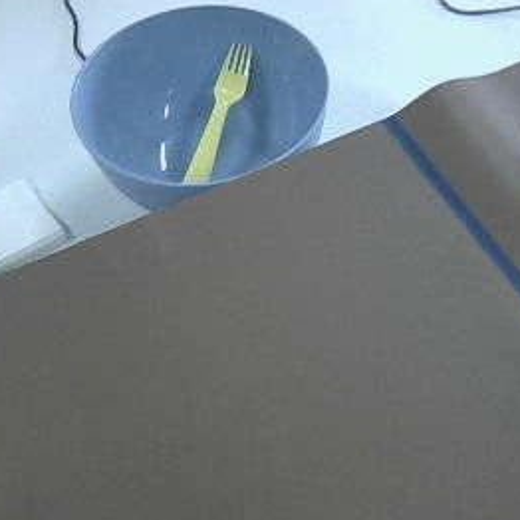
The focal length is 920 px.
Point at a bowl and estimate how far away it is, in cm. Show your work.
Pixel: (145, 86)
Opposite edges: (82, 141), (315, 49)
Size in the image = sqrt((315 - 82)**2 + (141 - 49)**2) = 251 px
True size ~ 20.0 cm
Depth = focal length * true size / size in the image = 920 * 20.0 / 251 = 73.3 cm
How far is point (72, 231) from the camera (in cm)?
77.1
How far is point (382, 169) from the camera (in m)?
0.669
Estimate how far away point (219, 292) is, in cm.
60.3
